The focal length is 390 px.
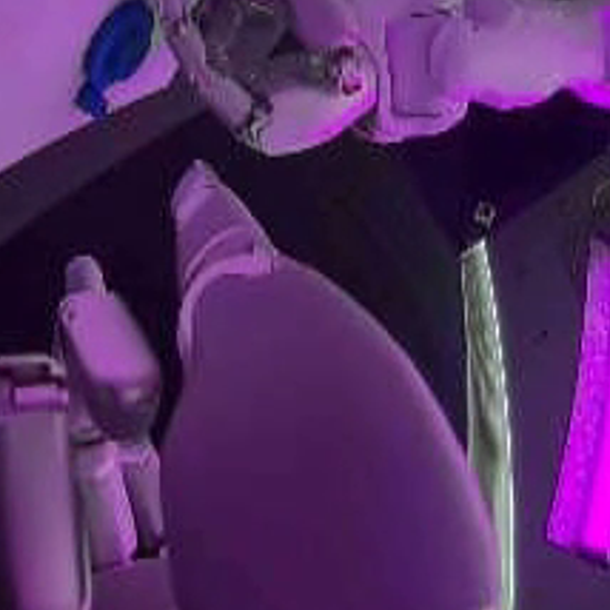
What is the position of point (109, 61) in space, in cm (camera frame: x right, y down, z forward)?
(-12.5, -13.8, 22.1)

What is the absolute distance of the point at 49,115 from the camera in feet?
0.71

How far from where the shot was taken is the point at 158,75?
35.0cm

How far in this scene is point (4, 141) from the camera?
0.18 meters

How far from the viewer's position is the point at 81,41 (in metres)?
0.19

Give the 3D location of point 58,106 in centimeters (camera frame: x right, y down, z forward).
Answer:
(-16.6, -11.7, 21.9)

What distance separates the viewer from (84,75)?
0.22 meters

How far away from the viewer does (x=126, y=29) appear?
0.693ft

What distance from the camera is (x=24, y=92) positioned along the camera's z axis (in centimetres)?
17.2

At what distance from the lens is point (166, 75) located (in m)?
0.37

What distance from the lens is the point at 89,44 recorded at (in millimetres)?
203
